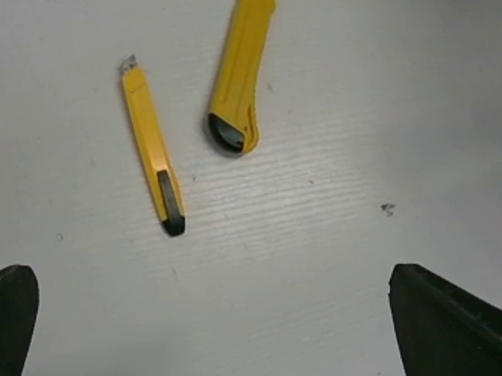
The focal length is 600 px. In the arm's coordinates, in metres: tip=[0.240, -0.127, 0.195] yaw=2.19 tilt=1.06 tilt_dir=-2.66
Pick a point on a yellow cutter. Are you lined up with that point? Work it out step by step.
Yellow cutter: at (232, 120)
Where the gripper would land if lowered straight down: (142, 294)
Gap right in the image ≈ 0.050 m
Gap up in the image ≈ 0.102 m
Image right, in the arm's axes = (cos(yaw), sin(yaw)) = (cos(2.19), sin(2.19)) = (-0.580, 0.814)
Image up, in the arm's axes = (-sin(yaw), cos(yaw)) = (-0.814, -0.580)
Move = gap right · image right + gap up · image up = 0.050 · (-0.580, 0.814) + 0.102 · (-0.814, -0.580) = (-0.112, -0.018) m
Target = tip + move = (0.240, -0.127) + (-0.112, -0.018) = (0.128, -0.145) m
Distance to move = √((-0.112)² + (-0.018)²) = 0.113 m
Lined up (within 0.02 m)? 0.113 ≥ 0.02, so no
